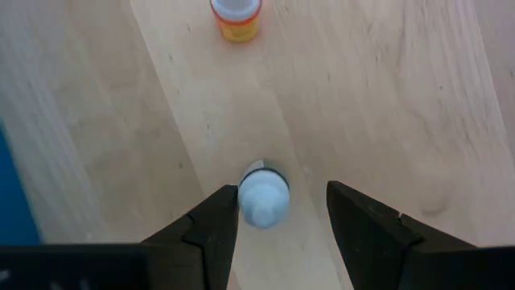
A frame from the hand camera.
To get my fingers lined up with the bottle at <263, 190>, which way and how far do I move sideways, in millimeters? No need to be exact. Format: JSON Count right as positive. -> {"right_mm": -9}
